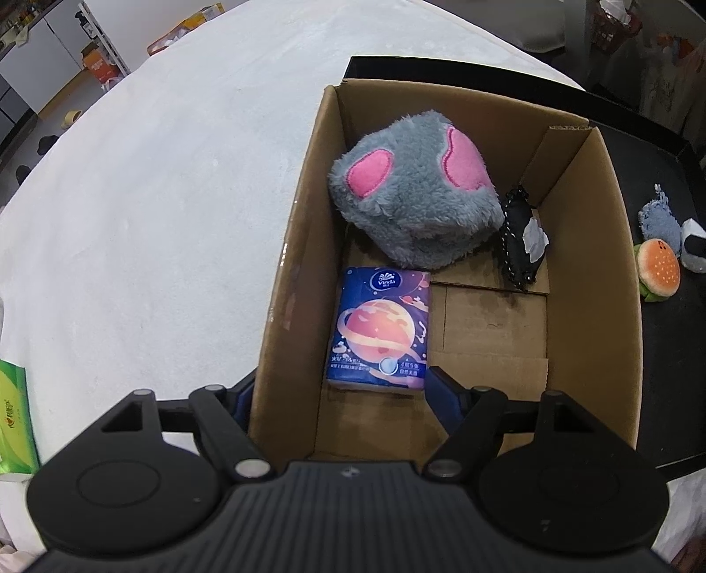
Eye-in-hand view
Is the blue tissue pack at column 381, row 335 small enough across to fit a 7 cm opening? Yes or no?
yes
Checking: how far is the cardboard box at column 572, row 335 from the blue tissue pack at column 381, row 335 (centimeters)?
roughly 10.9 cm
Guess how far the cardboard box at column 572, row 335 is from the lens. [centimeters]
roughly 15.0 cm
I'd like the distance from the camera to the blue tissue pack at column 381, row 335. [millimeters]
roughly 167 mm
